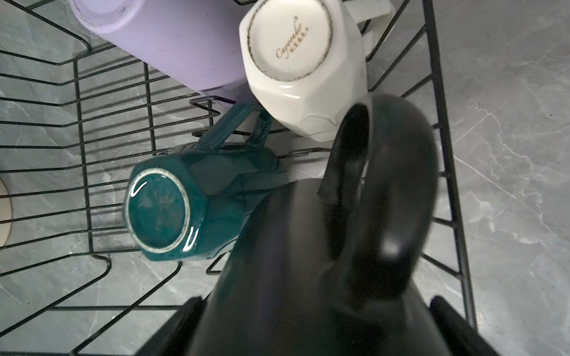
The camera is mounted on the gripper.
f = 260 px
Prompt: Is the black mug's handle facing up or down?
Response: Facing up, toward the camera

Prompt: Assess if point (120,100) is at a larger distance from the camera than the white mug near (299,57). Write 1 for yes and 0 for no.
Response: 1

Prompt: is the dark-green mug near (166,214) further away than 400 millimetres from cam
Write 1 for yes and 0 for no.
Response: 0

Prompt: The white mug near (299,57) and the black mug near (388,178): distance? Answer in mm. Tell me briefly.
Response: Roughly 100 millimetres.

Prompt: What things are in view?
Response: A black mug, a teal mug, a white mug and a purple cup-like item in a black wire rack on a grey marbled surface.

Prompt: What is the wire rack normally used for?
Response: Holding or drying dishes

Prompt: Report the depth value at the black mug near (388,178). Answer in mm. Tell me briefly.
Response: Its depth is about 52 millimetres.

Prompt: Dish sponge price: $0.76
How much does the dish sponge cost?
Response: $0.76

